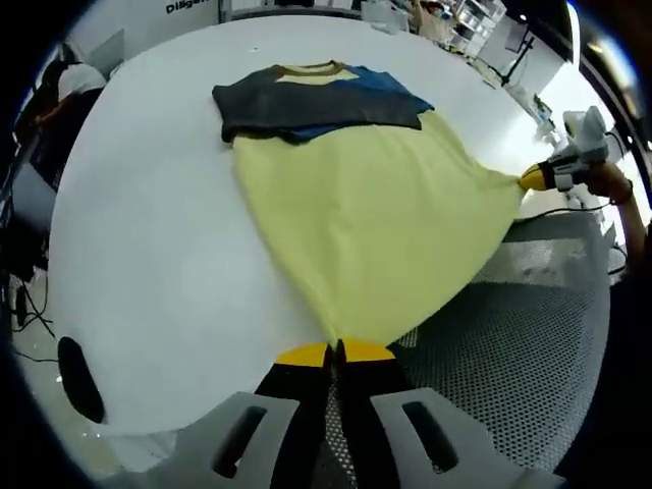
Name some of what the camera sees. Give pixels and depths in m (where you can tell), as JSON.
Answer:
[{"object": "brown collar", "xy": [307, 69], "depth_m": 0.289}, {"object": "dark cable", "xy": [41, 318]}, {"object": "white table", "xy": [143, 234]}]

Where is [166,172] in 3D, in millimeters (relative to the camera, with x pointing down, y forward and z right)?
(-80, 178, -182)

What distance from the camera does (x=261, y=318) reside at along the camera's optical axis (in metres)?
0.155

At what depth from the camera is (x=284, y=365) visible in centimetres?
8.2

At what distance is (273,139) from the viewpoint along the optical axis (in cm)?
21.4

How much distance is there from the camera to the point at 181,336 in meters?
0.134

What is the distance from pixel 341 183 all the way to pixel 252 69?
1.007ft

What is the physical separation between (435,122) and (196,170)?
37.2 cm

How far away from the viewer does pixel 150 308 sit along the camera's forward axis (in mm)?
133

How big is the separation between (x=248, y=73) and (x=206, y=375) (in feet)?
1.405

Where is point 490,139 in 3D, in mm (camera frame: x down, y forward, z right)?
(-247, 358, 374)

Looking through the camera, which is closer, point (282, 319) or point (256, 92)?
point (282, 319)

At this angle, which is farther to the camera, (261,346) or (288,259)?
(288,259)

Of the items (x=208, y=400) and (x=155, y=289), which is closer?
(x=208, y=400)

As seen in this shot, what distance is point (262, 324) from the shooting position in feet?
0.502

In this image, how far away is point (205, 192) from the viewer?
0.591 feet

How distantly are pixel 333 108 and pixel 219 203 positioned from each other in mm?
192

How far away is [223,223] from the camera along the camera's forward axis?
0.174 m
